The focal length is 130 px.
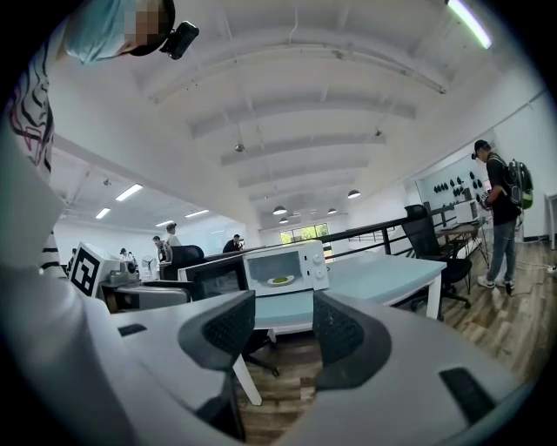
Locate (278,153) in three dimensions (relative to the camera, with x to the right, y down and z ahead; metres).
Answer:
(-0.079, -2.088, 3.544)

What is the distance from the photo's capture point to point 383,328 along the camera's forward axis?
0.039 metres

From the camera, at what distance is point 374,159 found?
4.150 m

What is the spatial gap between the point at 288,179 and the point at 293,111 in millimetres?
2582

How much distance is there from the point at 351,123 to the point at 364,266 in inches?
144.04

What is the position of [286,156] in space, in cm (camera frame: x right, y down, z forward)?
(18.2, -210.0, 371.9)

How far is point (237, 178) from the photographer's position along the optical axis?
4.304 metres

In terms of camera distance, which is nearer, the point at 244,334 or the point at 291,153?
the point at 244,334

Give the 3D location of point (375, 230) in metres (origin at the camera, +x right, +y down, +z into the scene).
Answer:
(1.102, 0.057, 1.337)

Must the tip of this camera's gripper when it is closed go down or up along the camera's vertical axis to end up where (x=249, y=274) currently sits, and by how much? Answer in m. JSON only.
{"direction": "down", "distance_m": 0.213}

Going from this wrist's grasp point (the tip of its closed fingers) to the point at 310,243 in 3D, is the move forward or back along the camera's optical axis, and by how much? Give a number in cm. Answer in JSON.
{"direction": "forward", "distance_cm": 52.3}

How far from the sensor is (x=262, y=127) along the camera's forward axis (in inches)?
102.48

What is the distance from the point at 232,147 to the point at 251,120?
920 mm

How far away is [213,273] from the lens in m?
0.464

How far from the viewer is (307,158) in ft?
12.822

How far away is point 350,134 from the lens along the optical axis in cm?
305.7

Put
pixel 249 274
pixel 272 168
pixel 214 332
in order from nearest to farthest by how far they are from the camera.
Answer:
1. pixel 214 332
2. pixel 249 274
3. pixel 272 168

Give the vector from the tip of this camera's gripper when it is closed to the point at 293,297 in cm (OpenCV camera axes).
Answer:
(7.1, 30.2, 49.3)

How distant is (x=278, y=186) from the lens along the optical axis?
517.4 centimetres

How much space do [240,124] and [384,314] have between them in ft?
10.966

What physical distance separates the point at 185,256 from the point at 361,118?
172.19 inches

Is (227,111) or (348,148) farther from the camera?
(348,148)

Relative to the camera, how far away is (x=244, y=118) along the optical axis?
220.9cm

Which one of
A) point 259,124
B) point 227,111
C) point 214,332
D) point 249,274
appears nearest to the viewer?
point 214,332

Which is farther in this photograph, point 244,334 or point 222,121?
point 222,121

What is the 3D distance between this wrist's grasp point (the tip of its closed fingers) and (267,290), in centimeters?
63.4

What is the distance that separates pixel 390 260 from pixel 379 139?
452.3cm
